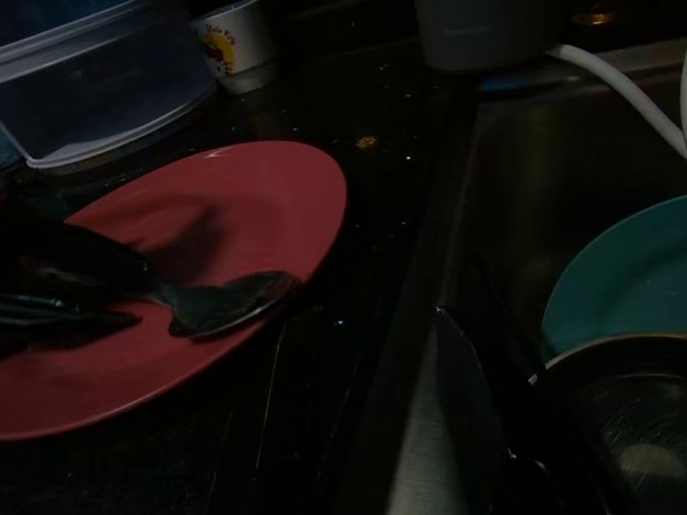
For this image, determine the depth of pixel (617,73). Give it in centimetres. 32.6 cm
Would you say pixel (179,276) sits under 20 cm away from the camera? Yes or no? No
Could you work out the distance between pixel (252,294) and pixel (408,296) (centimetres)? 6.8 cm
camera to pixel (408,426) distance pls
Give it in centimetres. 16.4 cm
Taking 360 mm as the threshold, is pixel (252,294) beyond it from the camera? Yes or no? No
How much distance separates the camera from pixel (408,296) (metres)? 0.198 m
